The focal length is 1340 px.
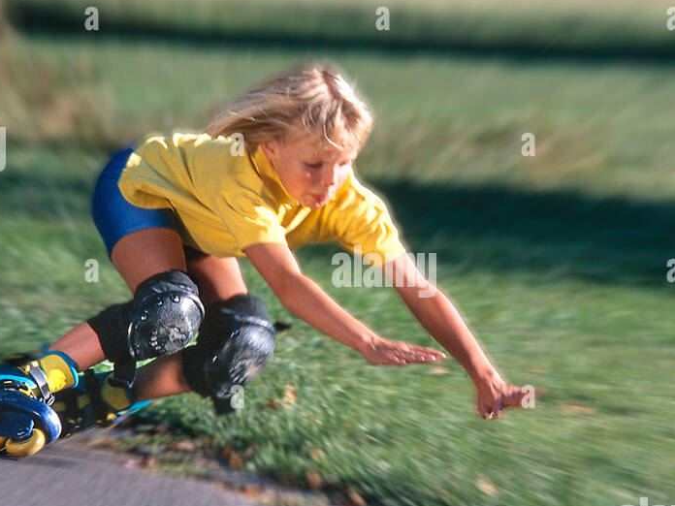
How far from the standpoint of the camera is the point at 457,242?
33.5ft

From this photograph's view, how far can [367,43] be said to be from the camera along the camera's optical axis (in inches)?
1264

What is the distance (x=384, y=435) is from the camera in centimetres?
541

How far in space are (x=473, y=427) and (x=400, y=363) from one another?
1.89 metres

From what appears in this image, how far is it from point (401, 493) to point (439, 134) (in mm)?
11571

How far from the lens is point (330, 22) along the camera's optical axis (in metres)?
38.3

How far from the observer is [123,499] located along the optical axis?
4560 millimetres

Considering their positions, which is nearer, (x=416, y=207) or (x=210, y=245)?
(x=210, y=245)

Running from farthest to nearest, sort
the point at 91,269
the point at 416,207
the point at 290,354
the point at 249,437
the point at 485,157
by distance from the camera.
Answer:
the point at 485,157 > the point at 416,207 > the point at 91,269 > the point at 290,354 > the point at 249,437

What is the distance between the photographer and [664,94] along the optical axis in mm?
22897

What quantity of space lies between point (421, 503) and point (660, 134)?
13475mm

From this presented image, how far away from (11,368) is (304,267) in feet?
14.8

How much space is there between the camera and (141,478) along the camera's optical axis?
481cm

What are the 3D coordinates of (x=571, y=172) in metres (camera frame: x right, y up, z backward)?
(2.38, 0.82, -13.63)

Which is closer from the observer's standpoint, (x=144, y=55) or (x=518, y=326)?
(x=518, y=326)

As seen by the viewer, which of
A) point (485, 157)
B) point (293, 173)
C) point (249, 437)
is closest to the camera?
point (293, 173)

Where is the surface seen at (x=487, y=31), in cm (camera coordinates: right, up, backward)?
(402, 593, -3621)

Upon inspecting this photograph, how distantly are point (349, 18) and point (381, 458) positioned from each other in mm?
35622

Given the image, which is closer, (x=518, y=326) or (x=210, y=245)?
(x=210, y=245)

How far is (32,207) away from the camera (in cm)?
1054

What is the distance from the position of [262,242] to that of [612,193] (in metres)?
8.63

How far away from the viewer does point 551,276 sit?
9.08 metres

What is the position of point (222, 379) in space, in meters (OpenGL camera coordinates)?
(-0.40, -0.44, -4.70)
